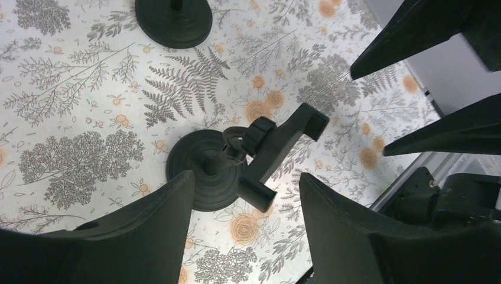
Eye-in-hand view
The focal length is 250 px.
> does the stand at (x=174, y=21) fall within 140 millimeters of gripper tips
no
